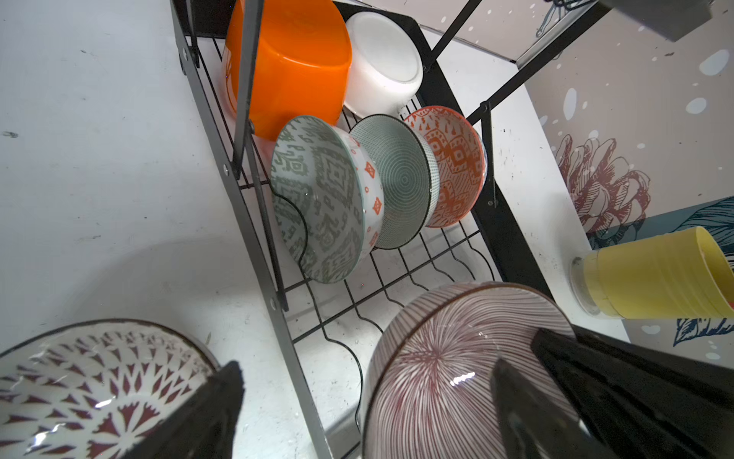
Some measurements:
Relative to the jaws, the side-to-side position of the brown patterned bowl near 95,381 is 14.4 centimetres left.
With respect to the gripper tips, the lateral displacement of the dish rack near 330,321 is 3.1 centimetres left.
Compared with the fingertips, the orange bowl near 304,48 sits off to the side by 4.3 centimetres left.
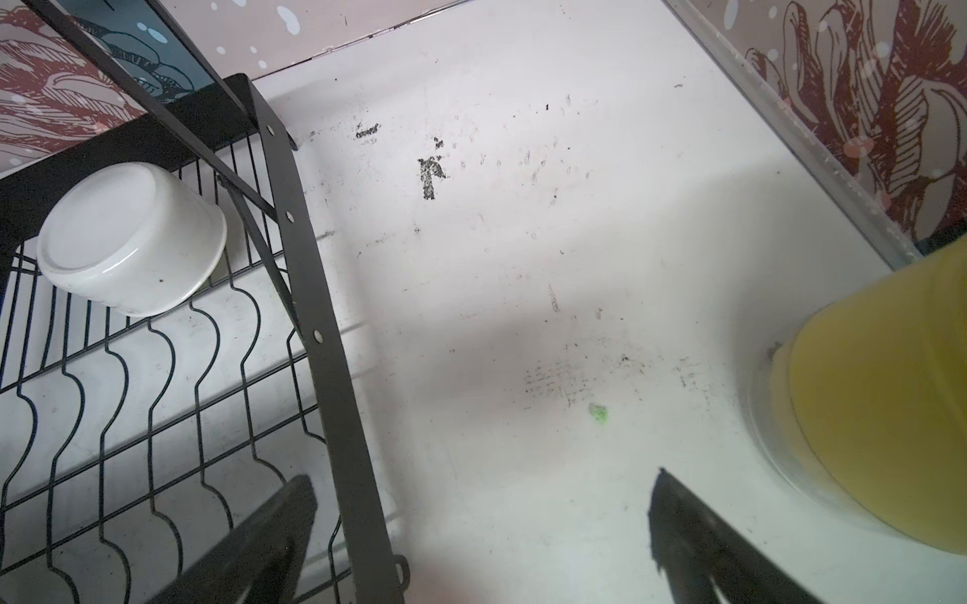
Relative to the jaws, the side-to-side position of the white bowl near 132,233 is 23.6 centimetres left.
